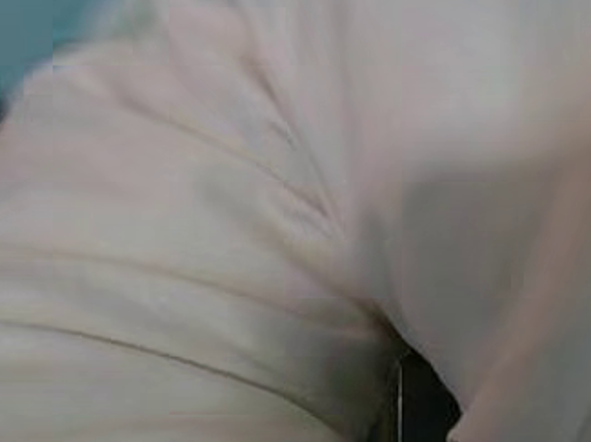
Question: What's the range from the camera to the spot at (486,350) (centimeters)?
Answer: About 7.0 cm from the camera.

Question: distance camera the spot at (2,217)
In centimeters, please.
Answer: Looks like 12.0 cm.

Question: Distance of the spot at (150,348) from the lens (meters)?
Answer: It's 0.097 m away.

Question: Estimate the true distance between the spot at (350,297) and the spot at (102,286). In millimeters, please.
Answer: Estimated: 33 mm.

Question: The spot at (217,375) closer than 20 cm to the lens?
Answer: yes

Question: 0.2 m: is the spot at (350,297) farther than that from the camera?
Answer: no

